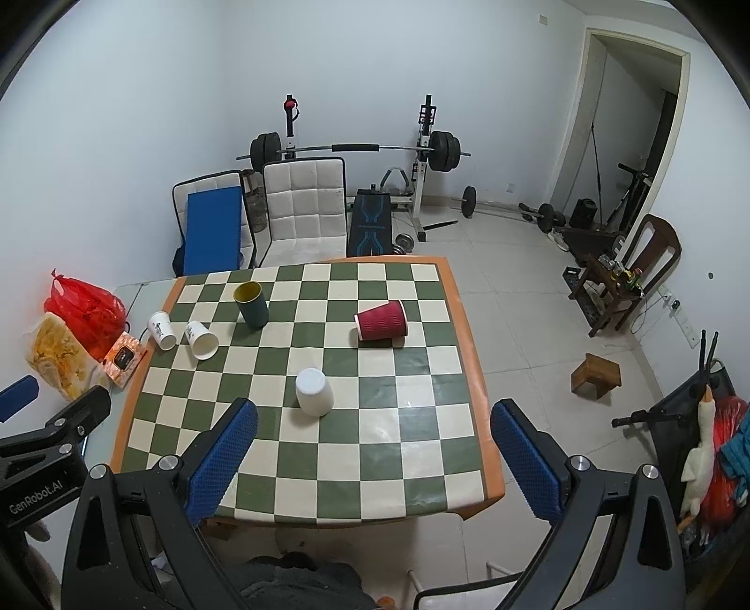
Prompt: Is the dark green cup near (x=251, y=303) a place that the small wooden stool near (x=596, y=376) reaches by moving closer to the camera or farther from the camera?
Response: closer

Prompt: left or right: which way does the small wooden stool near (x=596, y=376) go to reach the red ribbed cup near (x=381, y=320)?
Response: left

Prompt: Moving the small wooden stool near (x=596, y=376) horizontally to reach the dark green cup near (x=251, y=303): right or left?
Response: left

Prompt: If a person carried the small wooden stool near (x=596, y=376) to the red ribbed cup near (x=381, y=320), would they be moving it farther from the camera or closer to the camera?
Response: closer

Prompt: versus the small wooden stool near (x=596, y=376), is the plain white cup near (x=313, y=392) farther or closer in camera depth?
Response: closer

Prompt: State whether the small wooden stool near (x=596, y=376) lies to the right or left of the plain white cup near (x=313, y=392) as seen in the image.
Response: right

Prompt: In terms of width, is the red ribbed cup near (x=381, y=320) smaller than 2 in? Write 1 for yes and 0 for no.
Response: 0

